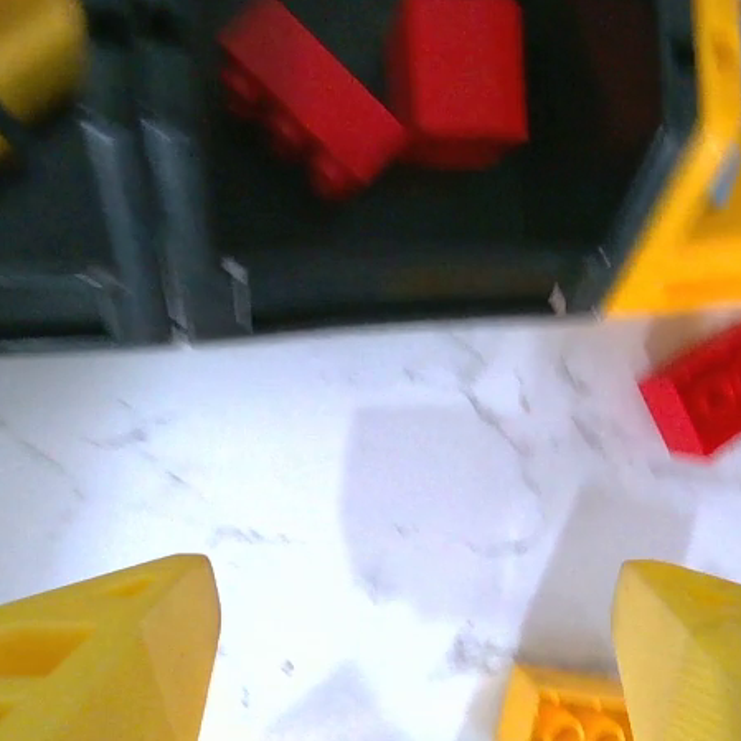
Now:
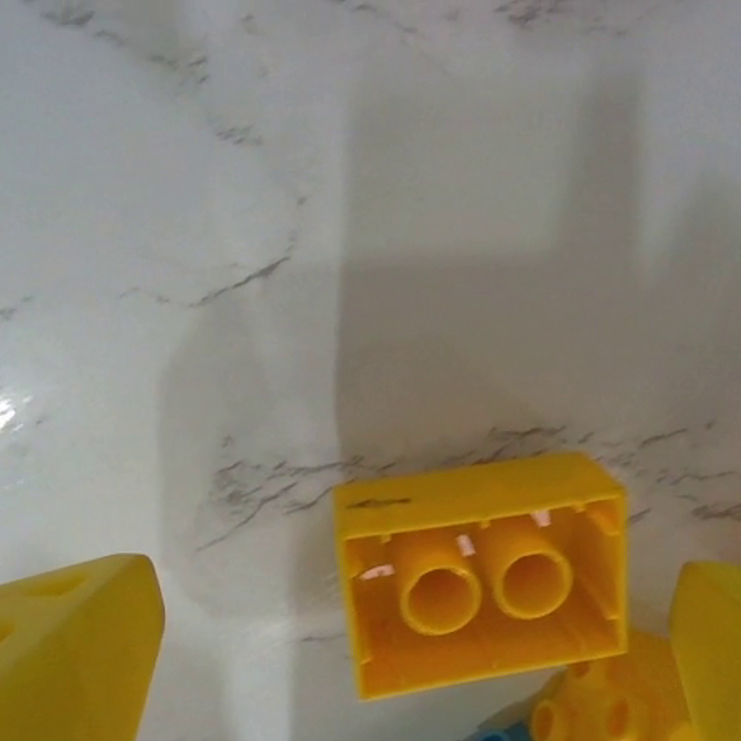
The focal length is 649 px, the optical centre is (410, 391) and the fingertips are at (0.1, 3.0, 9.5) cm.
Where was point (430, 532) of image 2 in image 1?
[568, 704]
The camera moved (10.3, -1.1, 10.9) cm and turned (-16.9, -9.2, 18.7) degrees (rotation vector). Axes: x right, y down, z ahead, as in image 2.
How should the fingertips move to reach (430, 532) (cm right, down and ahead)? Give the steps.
In image 1: (568, 704)
Lens distortion: small
With the camera's turn undone = (568, 704) rotated by (16.9, 9.2, -18.7) degrees = (727, 426)
Shift in x = 727 - 430 = 297 px
Pixels from centre = 727 - 410 = 317 px
Depth = (focal length × move right - pixels from centre × move ahead) / shift = (649 × 10.3 - 317 × 10.9) / 297 = (6684.7 - 3455.3) / 297 = 3229.4 / 297 = 10.9 cm
Right of the camera = (x - centre x) × depth / focal length = (430 - 410) × 10.9 / 649 = 0.3 cm
Down from the camera = (y - centre y) × depth / focal length = (532 - 391) × 10.9 / 649 = 2.4 cm
From the fingertips = (right, down, depth) - fingertips = (0.3, 2.4, 10.9) - (0.1, 3.0, 9.5) = (0.2, -0.6, 1.4) cm
Between the fingers? maybe
